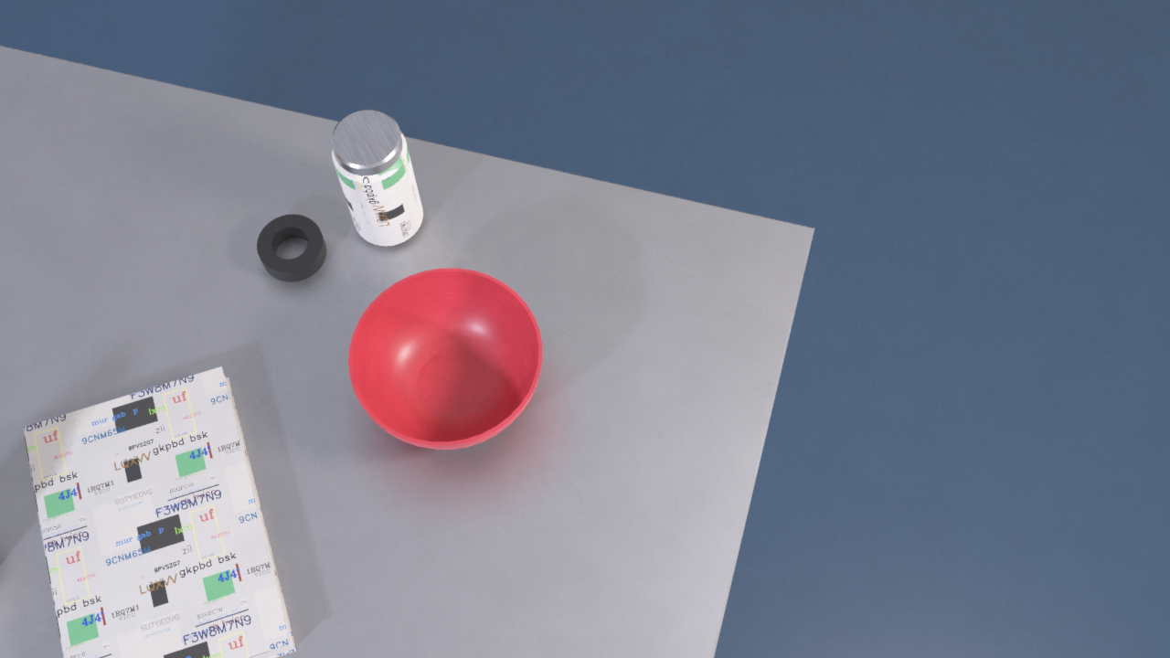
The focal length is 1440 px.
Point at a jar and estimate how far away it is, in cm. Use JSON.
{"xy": [377, 177], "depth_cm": 117.2}
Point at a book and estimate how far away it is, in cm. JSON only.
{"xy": [156, 527], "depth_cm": 114.6}
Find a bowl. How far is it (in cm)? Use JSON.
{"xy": [445, 358], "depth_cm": 122.5}
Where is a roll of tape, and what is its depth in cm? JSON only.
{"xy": [287, 231], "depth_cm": 127.2}
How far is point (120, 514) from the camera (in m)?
1.15
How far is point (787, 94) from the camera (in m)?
2.39
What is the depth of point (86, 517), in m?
1.15
